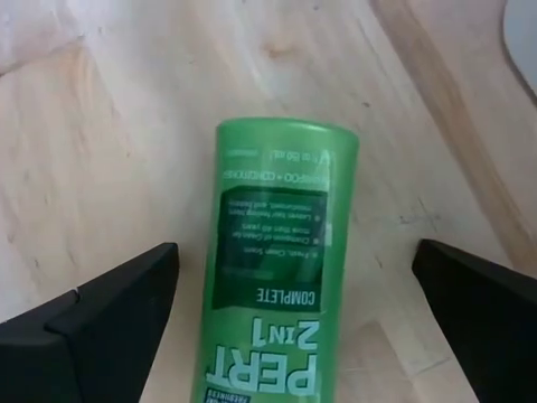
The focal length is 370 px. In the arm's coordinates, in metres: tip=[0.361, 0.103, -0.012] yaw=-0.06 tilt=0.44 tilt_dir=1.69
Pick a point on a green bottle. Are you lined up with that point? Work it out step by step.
Green bottle: at (286, 158)
Spot straight below the gripper: (308, 261)
Offset right in the image ≈ -0.006 m
Offset up in the image ≈ 0.026 m
Image right, in the arm's axes = (cos(yaw), sin(yaw)) = (cos(-0.06), sin(-0.06)) = (0.998, -0.060)
Image up, in the arm's axes = (-sin(yaw), cos(yaw)) = (0.060, 0.998)
Move = offset right × image right + offset up × image up = -0.006 × (0.998, -0.060) + 0.026 × (0.060, 0.998) = (-0.004, 0.026) m
Goal = tip + move = (0.361, 0.103) + (-0.004, 0.026) = (0.357, 0.129) m
Length of the move = √((-0.004)² + 0.026²) = 0.026 m
Lined up (within 0.02 m)? 0.026 ≥ 0.02, so no
